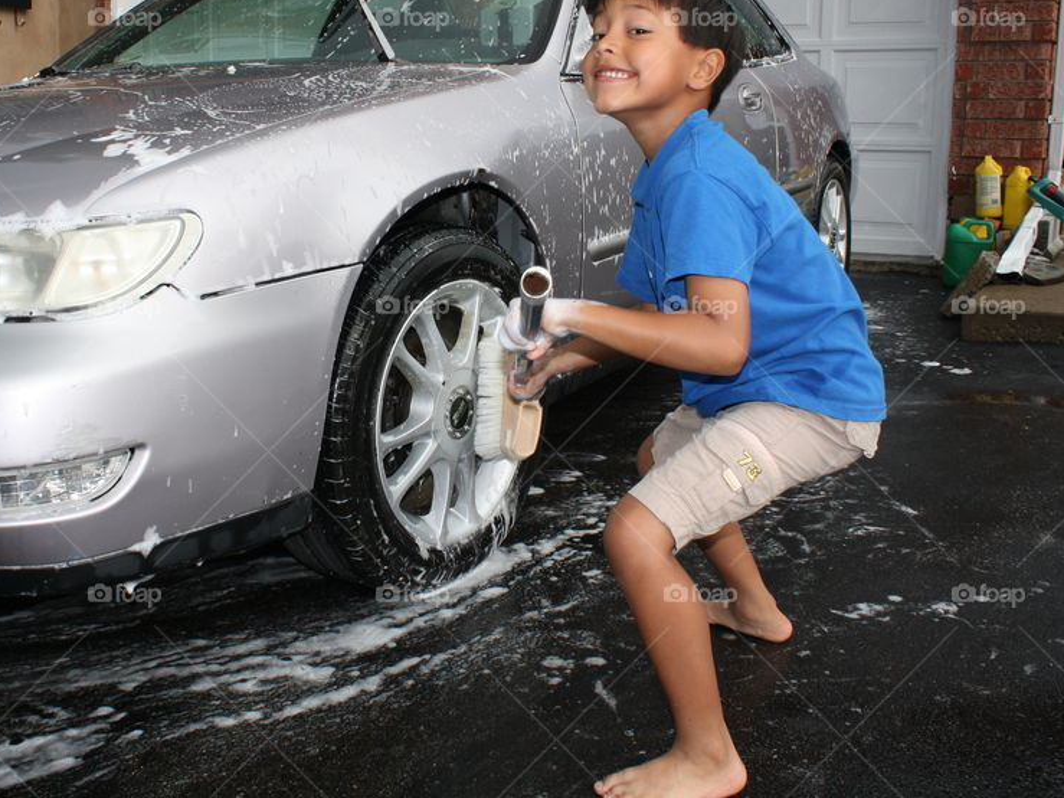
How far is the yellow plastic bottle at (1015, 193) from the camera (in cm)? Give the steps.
Edges: (1017, 165), (1013, 230)
True size ≈ 33.4 cm
Size in pixels = sqrt((1017 - 1013)^2 + (230 - 165)^2) = 65 px
Focal length ≈ 1240 px
Depth = focal length * true size / size in pixels = 1240 * 33.4 / 65 = 637.2 cm
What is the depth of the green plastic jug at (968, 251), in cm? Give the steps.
Edges: (954, 221), (954, 288)
True size ≈ 33.2 cm
Size in pixels = 288 - 221 = 67 px
Depth = focal length * true size / size in pixels = 1240 * 33.2 / 67 = 614.4 cm
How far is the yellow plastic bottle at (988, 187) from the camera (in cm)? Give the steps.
Edges: (988, 155), (988, 219)
True size ≈ 33.3 cm
Size in pixels = 219 - 155 = 64 px
Depth = focal length * true size / size in pixels = 1240 * 33.3 / 64 = 645.2 cm
